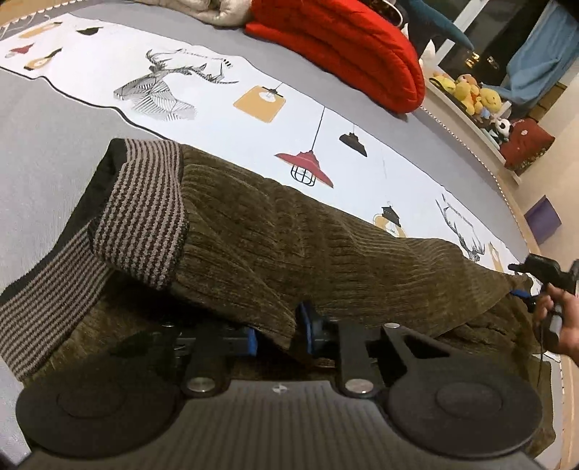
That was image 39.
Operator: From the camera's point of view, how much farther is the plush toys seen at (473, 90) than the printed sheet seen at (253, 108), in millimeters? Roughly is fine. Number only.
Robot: 727
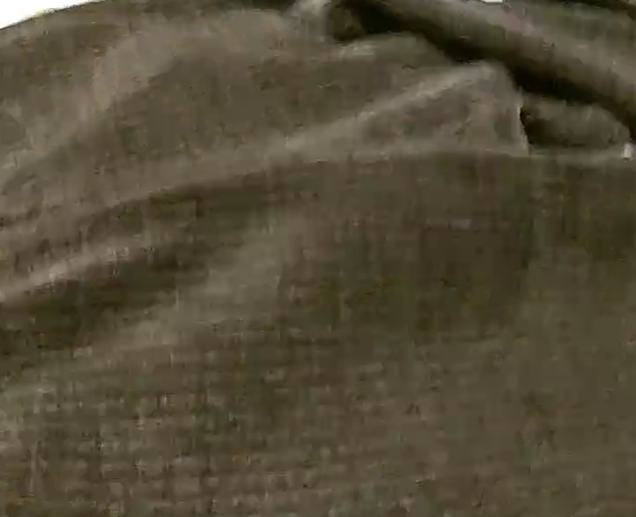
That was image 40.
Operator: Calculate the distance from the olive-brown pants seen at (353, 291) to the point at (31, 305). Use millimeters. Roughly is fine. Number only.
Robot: 102
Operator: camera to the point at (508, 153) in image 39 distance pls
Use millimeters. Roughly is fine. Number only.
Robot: 1087
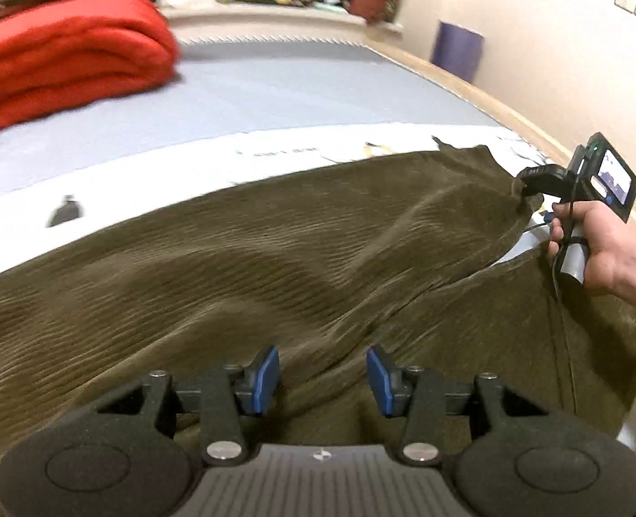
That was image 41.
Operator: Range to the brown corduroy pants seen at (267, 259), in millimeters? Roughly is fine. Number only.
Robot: 267
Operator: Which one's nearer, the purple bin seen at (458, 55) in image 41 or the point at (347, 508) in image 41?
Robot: point at (347, 508) in image 41
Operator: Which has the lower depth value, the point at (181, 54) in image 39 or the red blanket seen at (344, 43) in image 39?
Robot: point at (181, 54) in image 39
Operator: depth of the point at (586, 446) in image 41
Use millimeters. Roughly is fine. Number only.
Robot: 47
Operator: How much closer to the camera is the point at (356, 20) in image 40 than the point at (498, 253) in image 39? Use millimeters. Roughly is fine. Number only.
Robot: 187
